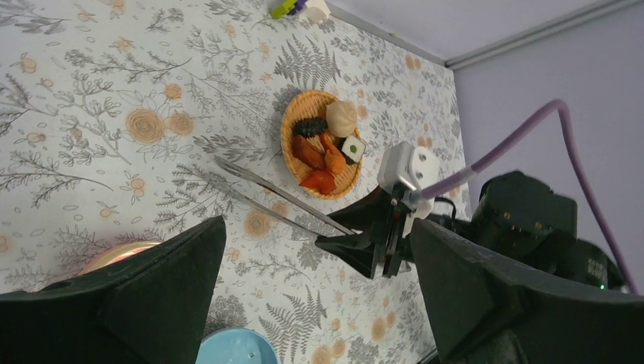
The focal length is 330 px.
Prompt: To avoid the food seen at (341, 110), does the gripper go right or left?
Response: Left

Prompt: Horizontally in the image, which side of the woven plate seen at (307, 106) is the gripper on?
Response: Right

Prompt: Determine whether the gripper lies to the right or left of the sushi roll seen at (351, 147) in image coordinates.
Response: Left

